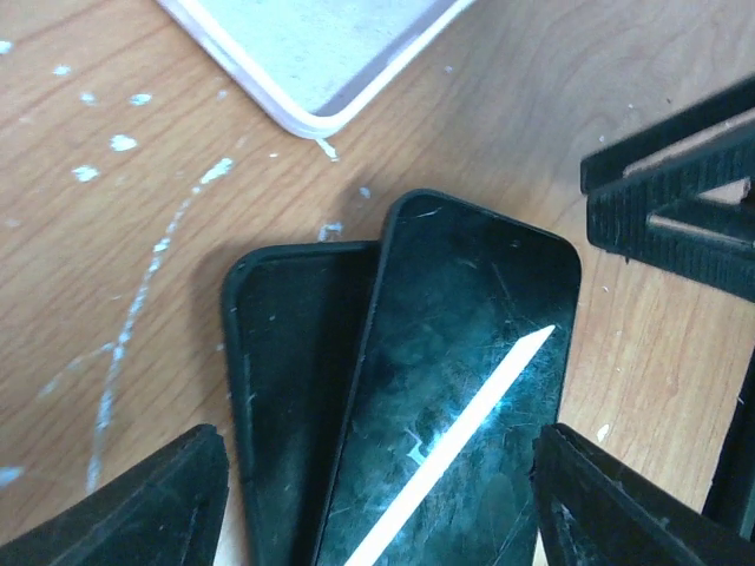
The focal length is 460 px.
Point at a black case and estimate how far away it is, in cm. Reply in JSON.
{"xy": [289, 389], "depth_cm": 12.8}
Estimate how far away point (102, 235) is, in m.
0.118
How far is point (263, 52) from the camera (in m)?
0.138
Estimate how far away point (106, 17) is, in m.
0.123
